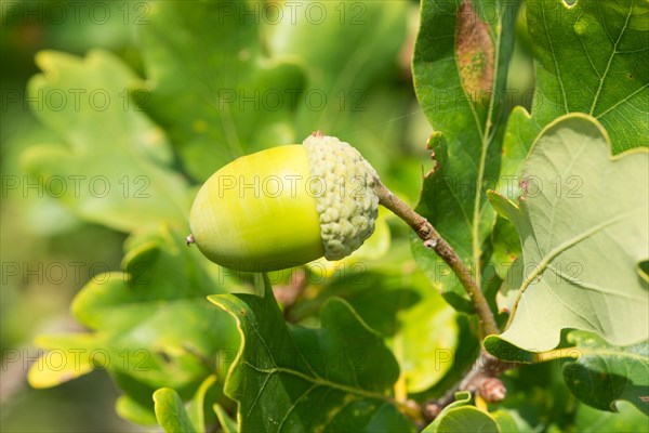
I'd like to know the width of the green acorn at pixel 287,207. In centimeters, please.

1.7

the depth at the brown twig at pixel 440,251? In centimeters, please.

18.4

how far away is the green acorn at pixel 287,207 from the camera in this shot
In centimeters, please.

17.2

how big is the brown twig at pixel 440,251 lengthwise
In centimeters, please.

3.0

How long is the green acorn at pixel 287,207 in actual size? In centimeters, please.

2.8

